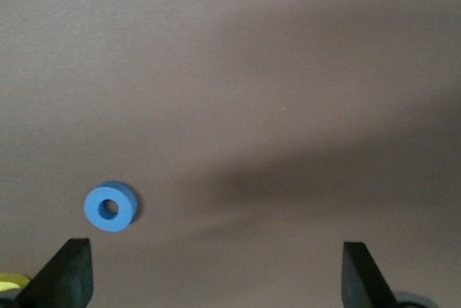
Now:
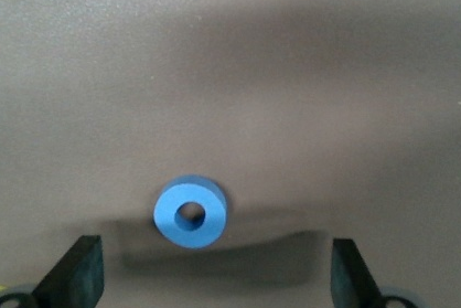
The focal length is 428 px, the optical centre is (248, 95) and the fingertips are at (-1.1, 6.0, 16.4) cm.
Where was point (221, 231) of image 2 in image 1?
[131, 218]
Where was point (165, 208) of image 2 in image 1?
[90, 204]
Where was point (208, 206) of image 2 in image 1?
[119, 201]
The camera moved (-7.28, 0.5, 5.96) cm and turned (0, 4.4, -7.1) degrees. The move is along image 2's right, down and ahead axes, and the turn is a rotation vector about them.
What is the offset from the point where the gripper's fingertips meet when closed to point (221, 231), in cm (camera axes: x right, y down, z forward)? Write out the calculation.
Same point in image 1: (131, 218)
Lens distortion: small
Without the rotation = (131, 218) rotated by (0, -4.4, 7.1) degrees = (80, 203)
Parallax in x = 80 − 221 = -141 px
Pixels from centre = 80 − 248 = -168 px
Depth = (focal length × move right − pixels from centre × move ahead) / parallax = (428 × (-7.28) − (-168) × 5.96) / (-141) = (-3115.84 − (-1001.28)) / (-141) = -2114.56 / (-141) = 15.0 cm
Right of the camera = (x − centre x) × depth / focal length = (221 − 248) × 15.0 / 428 = -0.9 cm
Down from the camera = (y − centre y) × depth / focal length = (231 − 95) × 15.0 / 428 = 4.8 cm
Offset = (right, down, depth) − fingertips = (-0.9, 4.8, 15.0) − (-1.1, 6.0, 16.4) = (0.2, -1.2, -1.4) cm
Between the fingers? maybe
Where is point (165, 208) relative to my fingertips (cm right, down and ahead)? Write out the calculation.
Same point in image 1: (90, 204)
Lens distortion: small
Without the rotation = (90, 204) rotated by (0, -4.4, 7.1) degrees = (39, 185)
Parallax in x = 39 − 165 = -126 px
Pixels from centre = 39 − 248 = -209 px
Depth = (focal length × move right − pixels from centre × move ahead) / parallax = (428 × (-7.28) − (-209) × 5.96) / (-126) = (-3115.84 − (-1245.64)) / (-126) = -1870.2 / (-126) = 14.8 cm
Right of the camera = (x − centre x) × depth / focal length = (165 − 248) × 14.8 / 428 = -2.9 cm
Down from the camera = (y − centre y) × depth / focal length = (208 − 95) × 14.8 / 428 = 3.9 cm
Offset = (right, down, depth) − fingertips = (-2.9, 3.9, 14.8) − (-1.1, 6.0, 16.4) = (-1.8, -2.1, -1.6) cm
Between the fingers? no
